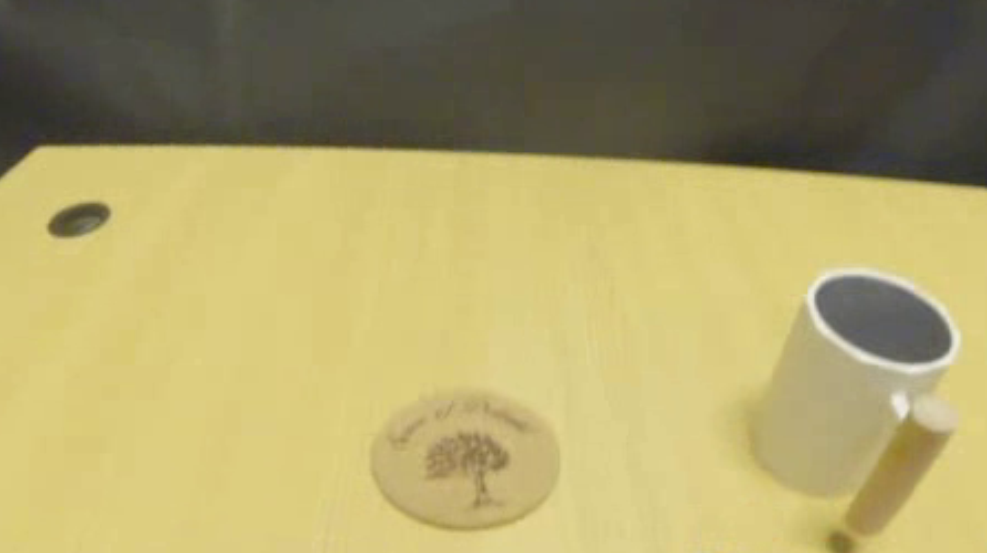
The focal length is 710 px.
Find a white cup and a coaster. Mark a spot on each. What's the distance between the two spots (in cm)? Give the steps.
White cup: pixel (815, 410), depth ≈ 31.5 cm
Coaster: pixel (461, 454), depth ≈ 34.2 cm
Gap across the image ≈ 17.4 cm
Depth gap = 34.2 - 31.5 = 2.7 cm
Distance = √(gap across the image² + depth gap²) = √(17.4² + 2.7²) = 17.6 cm
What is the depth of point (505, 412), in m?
0.370
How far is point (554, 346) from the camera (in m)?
0.432
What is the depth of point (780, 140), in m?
0.714
